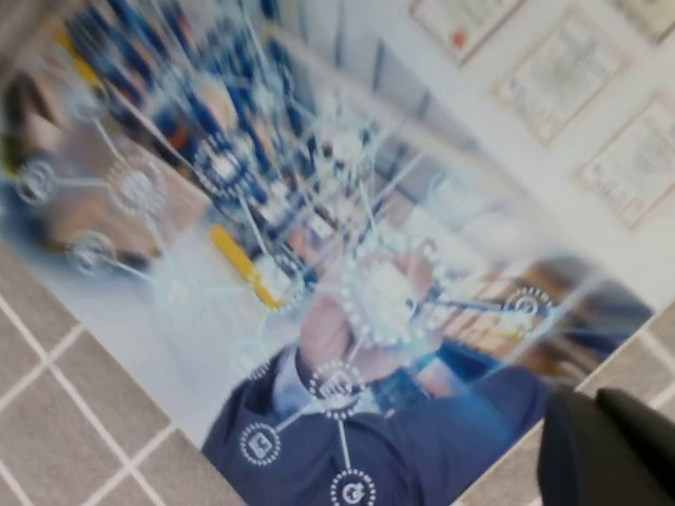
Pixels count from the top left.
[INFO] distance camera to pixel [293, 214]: 218 millimeters
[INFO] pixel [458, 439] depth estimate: 207 millimeters
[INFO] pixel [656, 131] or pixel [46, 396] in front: pixel [656, 131]
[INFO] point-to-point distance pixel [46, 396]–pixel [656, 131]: 227 millimeters
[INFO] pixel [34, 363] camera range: 236 millimeters
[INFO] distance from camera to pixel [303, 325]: 216 millimeters
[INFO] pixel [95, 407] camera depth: 232 millimeters
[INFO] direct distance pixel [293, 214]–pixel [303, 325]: 38 millimeters
